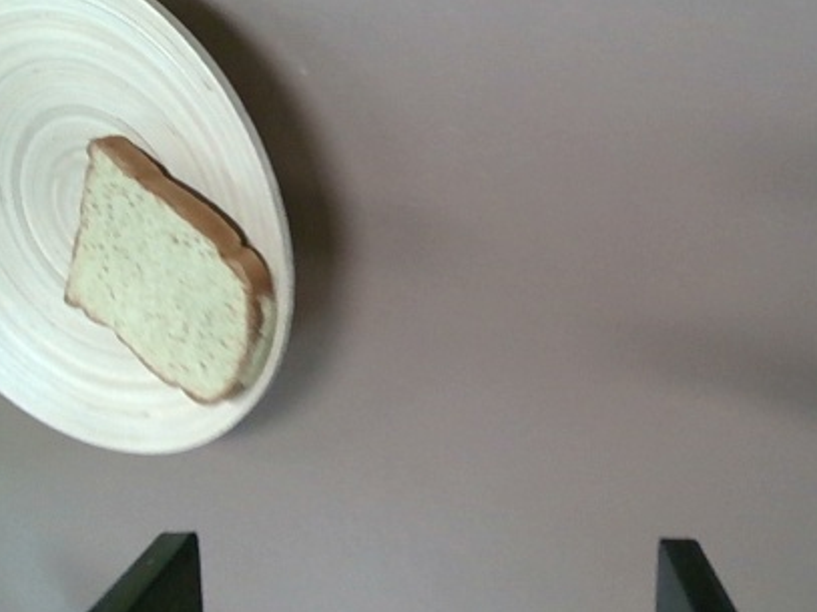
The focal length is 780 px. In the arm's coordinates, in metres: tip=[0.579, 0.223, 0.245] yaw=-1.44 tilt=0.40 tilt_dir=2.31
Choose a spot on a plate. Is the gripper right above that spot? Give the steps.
Plate: at (15, 53)
Spot straight below the gripper: (621, 238)
Gap right in the picture ≈ -0.345 m
Gap up in the picture ≈ 0.085 m
Picture right, in the arm's axes = (cos(yaw), sin(yaw)) = (cos(-1.44), sin(-1.44)) = (0.130, -0.991)
Picture up, in the arm's axes = (-sin(yaw), cos(yaw)) = (0.991, 0.130)
Move = gap right × picture right + gap up × picture up = -0.345 × (0.130, -0.991) + 0.085 × (0.991, 0.130) = (0.039, 0.353) m
New position = tip + move = (0.579, 0.223) + (0.039, 0.353) = (0.618, 0.576) m
Distance to move = √(0.039² + 0.353²) = 0.355 m
Lined up (within 0.02 m)? 0.355 ≥ 0.02, so no
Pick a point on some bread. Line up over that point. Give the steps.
Bread: at (163, 269)
Spot straight below the gripper: (621, 238)
Gap right in the picture ≈ -0.250 m
Gap up in the picture ≈ -0.032 m
Picture right, in the arm's axes = (cos(yaw), sin(yaw)) = (cos(-1.44), sin(-1.44)) = (0.130, -0.991)
Picture up, in the arm's axes = (-sin(yaw), cos(yaw)) = (0.991, 0.130)
Move = gap right × picture right + gap up × picture up = -0.250 × (0.130, -0.991) + (-0.032) × (0.991, 0.130) = (-0.064, 0.244) m
New position = tip + move = (0.579, 0.223) + (-0.064, 0.244) = (0.515, 0.467) m
Distance to move = √((-0.064)² + 0.244²) = 0.252 m
Lined up before the move (within 0.02 m)? 0.252 ≥ 0.02, so no
